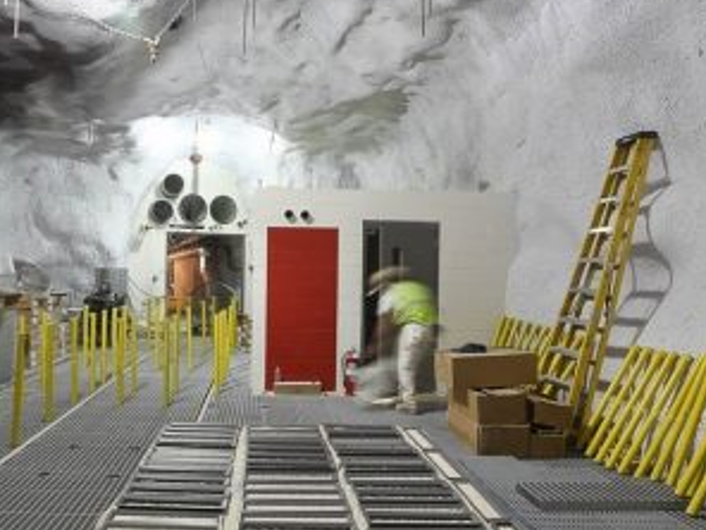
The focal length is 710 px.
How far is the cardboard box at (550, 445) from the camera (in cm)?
617.6
